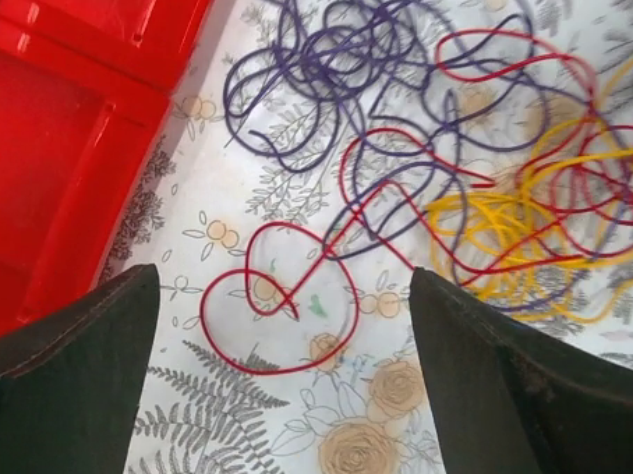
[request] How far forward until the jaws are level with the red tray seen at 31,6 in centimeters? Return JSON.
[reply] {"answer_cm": 9}
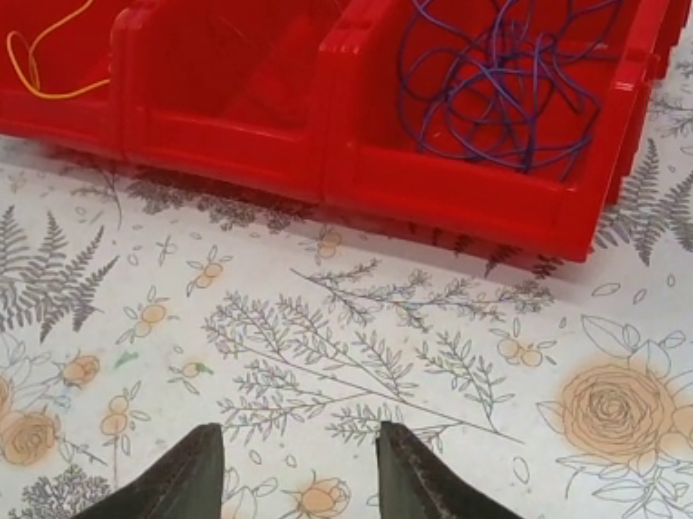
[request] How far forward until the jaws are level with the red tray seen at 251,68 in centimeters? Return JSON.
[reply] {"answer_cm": 32}
